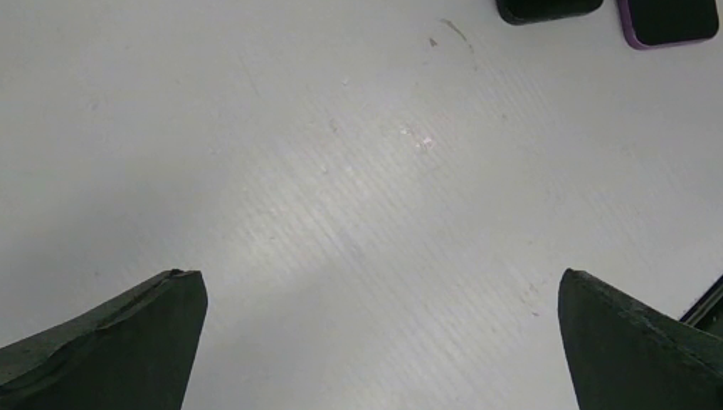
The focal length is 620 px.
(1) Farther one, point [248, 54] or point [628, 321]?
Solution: point [248, 54]
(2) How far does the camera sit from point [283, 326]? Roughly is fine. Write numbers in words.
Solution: three hundred twenty-seven millimetres
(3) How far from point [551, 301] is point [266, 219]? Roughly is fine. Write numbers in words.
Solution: one hundred seventy-five millimetres
